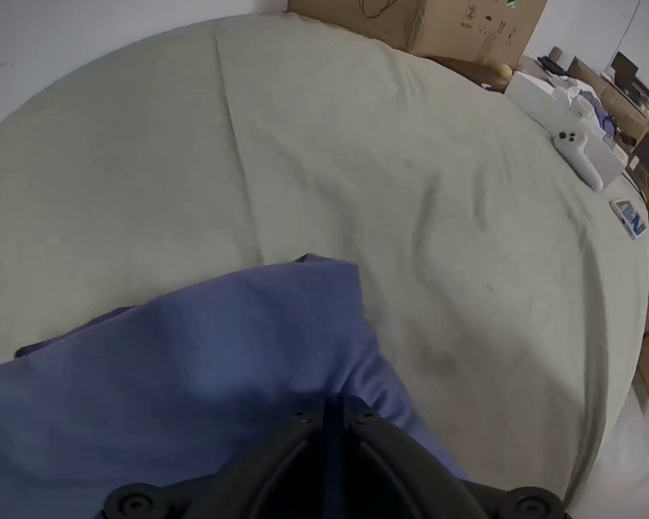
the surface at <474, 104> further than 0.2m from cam Yes
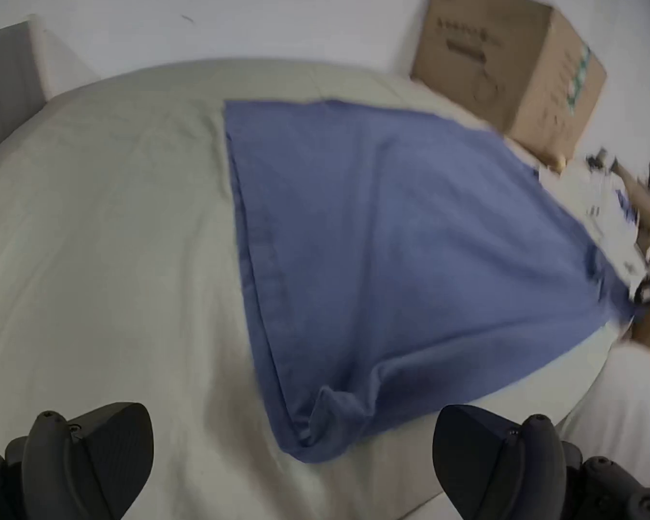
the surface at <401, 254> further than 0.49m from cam No
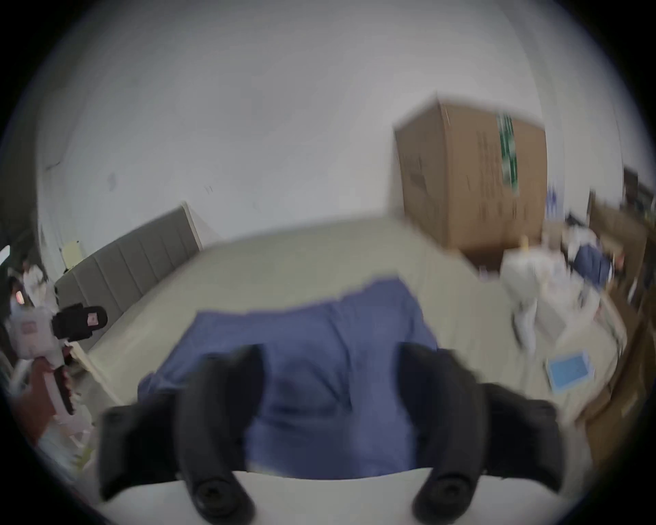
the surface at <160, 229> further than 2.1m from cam No
